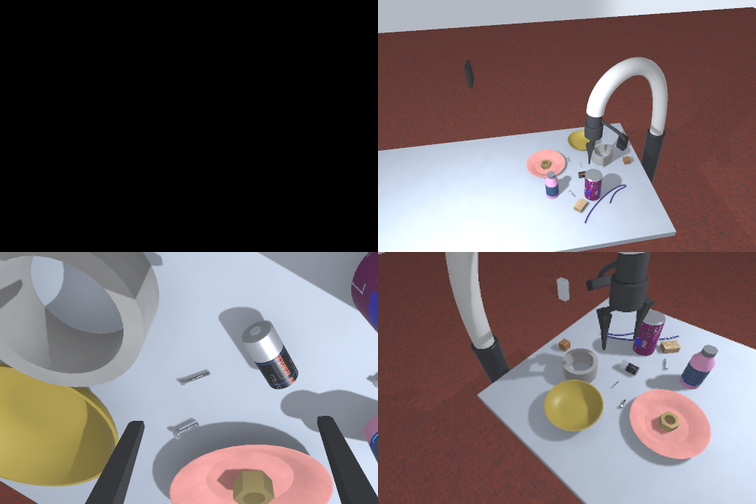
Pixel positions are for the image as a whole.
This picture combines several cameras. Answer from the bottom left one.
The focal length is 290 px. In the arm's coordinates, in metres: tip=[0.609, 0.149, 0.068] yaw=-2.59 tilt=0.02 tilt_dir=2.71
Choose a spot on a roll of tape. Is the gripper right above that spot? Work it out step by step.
Roll of tape: at (44, 333)
Where the gripper would land: (228, 322)
Offset right in the image ~ -0.128 m
Offset up in the image ~ 0.008 m (measured parallel to the ground, though from here the point appears below the landing spot)
Image right, in the arm's axes = (cos(yaw), sin(yaw)) = (cos(-2.59), sin(-2.59)) = (-0.852, -0.524)
Image up, in the arm's axes = (-sin(yaw), cos(yaw)) = (0.524, -0.852)
Move = offset right * image right + offset up * image up = -0.128 * (-0.852, -0.524) + 0.008 * (0.524, -0.852) = (0.113, 0.060) m
Goal = tip + move = (0.609, 0.149) + (0.113, 0.060) = (0.722, 0.209) m
Length of the move = sqrt(0.113**2 + 0.060**2) = 0.128 m
Lined up (within 0.02 m)? 0.128 >= 0.02, so no
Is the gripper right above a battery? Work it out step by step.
Battery: at (270, 354)
Where the gripper would land: (228, 322)
Offset right in the image ~ 0.028 m
Offset up in the image ~ -0.013 m
Image right, in the arm's axes = (cos(yaw), sin(yaw)) = (cos(-2.59), sin(-2.59)) = (-0.852, -0.524)
Image up, in the arm's axes = (-sin(yaw), cos(yaw)) = (0.524, -0.852)
Move = offset right * image right + offset up * image up = 0.028 * (-0.852, -0.524) + (-0.013) * (0.524, -0.852) = (-0.031, -0.004) m
Goal = tip + move = (0.609, 0.149) + (-0.031, -0.004) = (0.578, 0.145) m
Length of the move = sqrt((-0.031)**2 + (-0.004)**2) = 0.031 m
Lined up (within 0.02 m)? 0.031 >= 0.02, so no
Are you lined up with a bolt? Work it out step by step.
Bolt: at (194, 378)
Where the gripper would land: (228, 322)
Offset right in the image ~ -0.031 m
Offset up in the image ~ -0.052 m
Image right, in the arm's axes = (cos(yaw), sin(yaw)) = (cos(-2.59), sin(-2.59)) = (-0.852, -0.524)
Image up, in the arm's axes = (-sin(yaw), cos(yaw)) = (0.524, -0.852)
Move = offset right * image right + offset up * image up = -0.031 * (-0.852, -0.524) + (-0.052) * (0.524, -0.852) = (-0.001, 0.061) m
Goal = tip + move = (0.609, 0.149) + (-0.001, 0.061) = (0.608, 0.210) m
Length of the move = sqrt((-0.001)**2 + 0.061**2) = 0.061 m
Lined up (within 0.02 m)? 0.061 >= 0.02, so no
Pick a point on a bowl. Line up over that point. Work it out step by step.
Bowl: at (48, 431)
Where the gripper would land: (228, 322)
Offset right in the image ~ -0.176 m
Offset up in the image ~ -0.111 m
Image right, in the arm's axes = (cos(yaw), sin(yaw)) = (cos(-2.59), sin(-2.59)) = (-0.852, -0.524)
Image up, in the arm's axes = (-sin(yaw), cos(yaw)) = (0.524, -0.852)
Move = offset right * image right + offset up * image up = -0.176 * (-0.852, -0.524) + (-0.111) * (0.524, -0.852) = (0.092, 0.187) m
Goal = tip + move = (0.609, 0.149) + (0.092, 0.187) = (0.701, 0.336) m
Length of the move = sqrt(0.092**2 + 0.187**2) = 0.208 m
Lined up already (within 0.02 m)? 0.208 >= 0.02, so no
